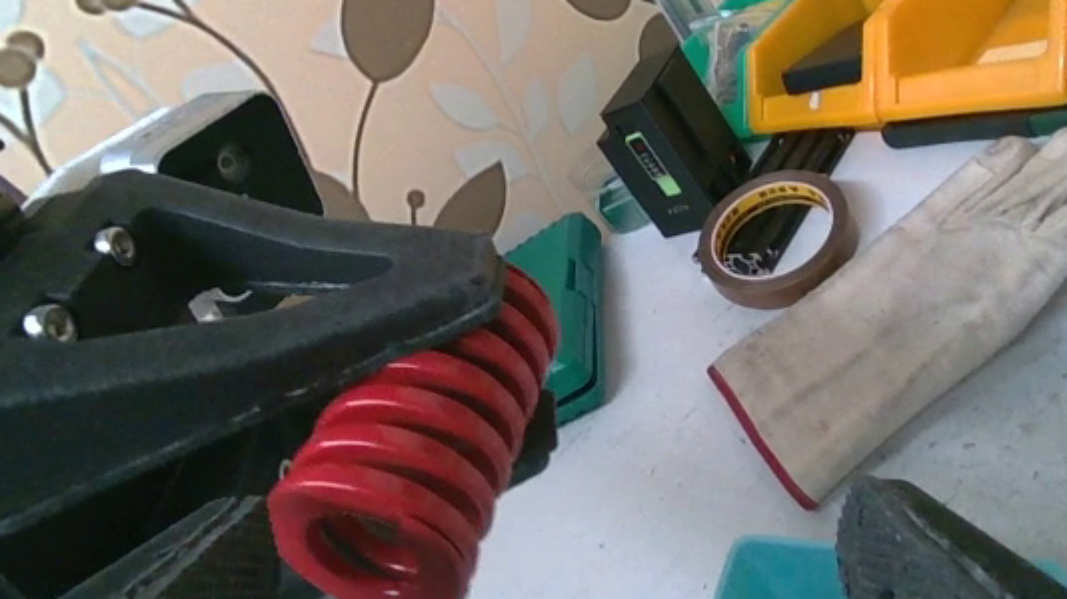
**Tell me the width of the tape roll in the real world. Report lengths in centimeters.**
9.8 cm

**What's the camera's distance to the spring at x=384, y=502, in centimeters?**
9.3 cm

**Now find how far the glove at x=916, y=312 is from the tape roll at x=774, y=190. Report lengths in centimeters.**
16.6 cm

